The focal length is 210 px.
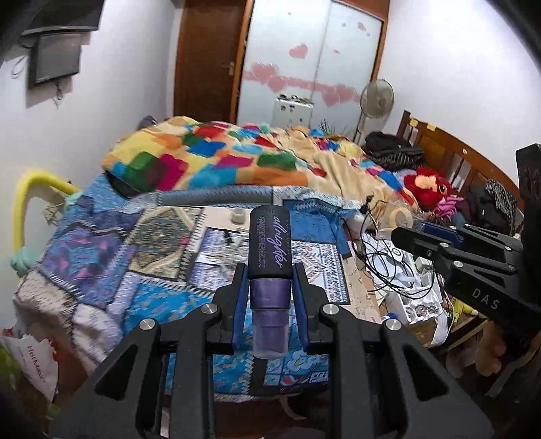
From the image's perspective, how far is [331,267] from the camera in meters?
0.436

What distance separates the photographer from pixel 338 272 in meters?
0.425

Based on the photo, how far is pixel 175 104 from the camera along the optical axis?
2286 millimetres

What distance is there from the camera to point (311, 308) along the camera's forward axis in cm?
7.9

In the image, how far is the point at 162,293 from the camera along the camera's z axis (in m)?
0.325

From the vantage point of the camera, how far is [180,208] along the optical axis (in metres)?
0.522

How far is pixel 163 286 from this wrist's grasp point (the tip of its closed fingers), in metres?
0.307

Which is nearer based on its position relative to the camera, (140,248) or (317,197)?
(140,248)

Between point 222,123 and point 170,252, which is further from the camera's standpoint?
point 222,123

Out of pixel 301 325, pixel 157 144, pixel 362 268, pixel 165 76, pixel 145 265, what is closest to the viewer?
pixel 301 325

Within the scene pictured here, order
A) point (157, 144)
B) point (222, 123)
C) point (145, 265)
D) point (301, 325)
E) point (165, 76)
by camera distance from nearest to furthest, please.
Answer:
point (301, 325), point (145, 265), point (157, 144), point (222, 123), point (165, 76)

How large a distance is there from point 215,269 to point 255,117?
1969 millimetres

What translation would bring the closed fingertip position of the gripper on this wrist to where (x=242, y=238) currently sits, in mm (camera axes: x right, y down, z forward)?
(-63, 13, 339)

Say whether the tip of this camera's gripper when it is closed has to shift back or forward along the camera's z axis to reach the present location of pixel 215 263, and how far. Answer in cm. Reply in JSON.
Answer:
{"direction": "forward", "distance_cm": 27.3}

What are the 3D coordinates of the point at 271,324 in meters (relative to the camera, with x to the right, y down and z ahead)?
(0.000, 0.053, 0.093)

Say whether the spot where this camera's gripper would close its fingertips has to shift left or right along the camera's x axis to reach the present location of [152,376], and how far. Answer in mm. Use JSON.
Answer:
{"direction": "left", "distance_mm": 38}

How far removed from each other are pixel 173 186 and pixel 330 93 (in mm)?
2002

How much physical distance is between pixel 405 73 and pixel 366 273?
6.332ft

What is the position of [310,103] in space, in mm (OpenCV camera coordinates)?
(358, -1039, 1663)

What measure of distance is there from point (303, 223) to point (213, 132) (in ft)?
2.300

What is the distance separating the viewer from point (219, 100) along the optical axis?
7.665 feet

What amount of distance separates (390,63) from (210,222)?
233.4cm

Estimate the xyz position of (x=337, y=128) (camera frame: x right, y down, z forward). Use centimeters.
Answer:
(76.1, -101.9, 214.3)

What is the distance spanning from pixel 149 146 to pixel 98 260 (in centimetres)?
52.4

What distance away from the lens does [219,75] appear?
211.4 cm

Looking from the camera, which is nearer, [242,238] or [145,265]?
[145,265]

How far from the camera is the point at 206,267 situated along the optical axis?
392mm
